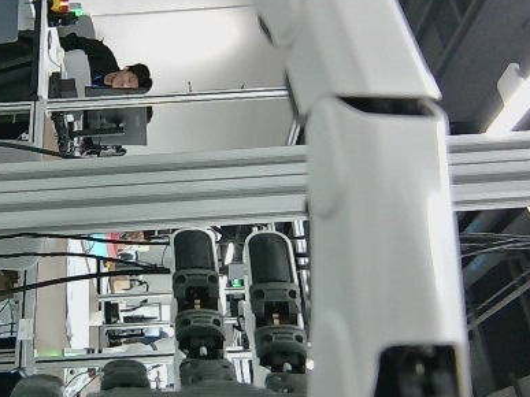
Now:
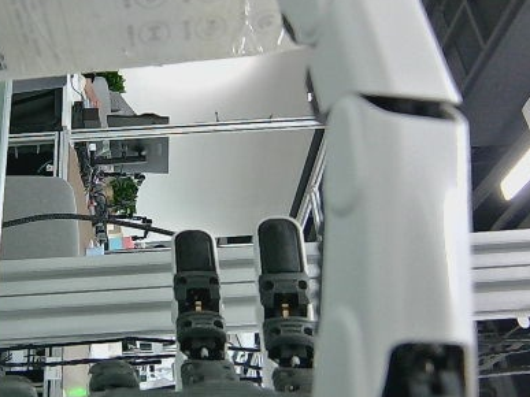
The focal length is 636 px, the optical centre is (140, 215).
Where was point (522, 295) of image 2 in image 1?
hidden
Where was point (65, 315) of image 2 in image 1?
out of view
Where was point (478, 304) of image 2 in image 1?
hidden
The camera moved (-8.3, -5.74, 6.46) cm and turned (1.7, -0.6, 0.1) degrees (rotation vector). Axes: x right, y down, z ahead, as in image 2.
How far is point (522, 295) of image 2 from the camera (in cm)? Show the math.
In image 1: hidden, so can't triangulate
Estimated depth: about 47.3 cm
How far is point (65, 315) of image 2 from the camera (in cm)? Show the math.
In image 1: out of view, so can't triangulate
Estimated depth: about 47.4 cm
